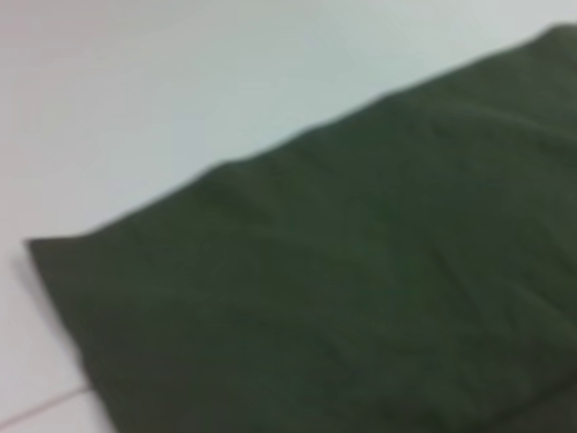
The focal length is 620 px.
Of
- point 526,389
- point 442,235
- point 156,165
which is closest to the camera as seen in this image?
point 526,389

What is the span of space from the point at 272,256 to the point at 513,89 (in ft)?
0.750

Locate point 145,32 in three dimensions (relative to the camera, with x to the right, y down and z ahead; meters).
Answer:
(-0.128, -0.166, 0.569)

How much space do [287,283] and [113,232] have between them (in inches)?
4.71

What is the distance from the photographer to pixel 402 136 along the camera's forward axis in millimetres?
433

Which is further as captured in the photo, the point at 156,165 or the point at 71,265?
the point at 156,165

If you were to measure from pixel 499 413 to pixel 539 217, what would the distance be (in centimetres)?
13.3

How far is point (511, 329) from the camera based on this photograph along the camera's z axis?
0.316m

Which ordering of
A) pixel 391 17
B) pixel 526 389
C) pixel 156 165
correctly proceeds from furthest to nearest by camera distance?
pixel 391 17 → pixel 156 165 → pixel 526 389

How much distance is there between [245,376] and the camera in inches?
12.29

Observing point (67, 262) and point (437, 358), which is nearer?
point (437, 358)

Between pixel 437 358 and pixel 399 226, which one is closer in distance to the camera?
pixel 437 358

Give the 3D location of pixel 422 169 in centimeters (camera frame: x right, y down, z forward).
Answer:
(8.7, -3.1, 40.7)

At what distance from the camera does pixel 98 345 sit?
1.092 ft

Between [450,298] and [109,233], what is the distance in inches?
8.27

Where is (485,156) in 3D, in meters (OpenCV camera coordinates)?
(0.129, -0.039, 0.409)

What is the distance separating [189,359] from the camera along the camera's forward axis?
322 millimetres

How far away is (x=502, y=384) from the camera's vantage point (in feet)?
0.969

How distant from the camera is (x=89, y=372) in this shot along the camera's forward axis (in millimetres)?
322

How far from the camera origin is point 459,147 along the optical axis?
41.8cm

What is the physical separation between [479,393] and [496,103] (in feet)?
0.767

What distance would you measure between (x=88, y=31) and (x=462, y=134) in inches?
14.05

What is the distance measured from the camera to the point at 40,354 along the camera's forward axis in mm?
333
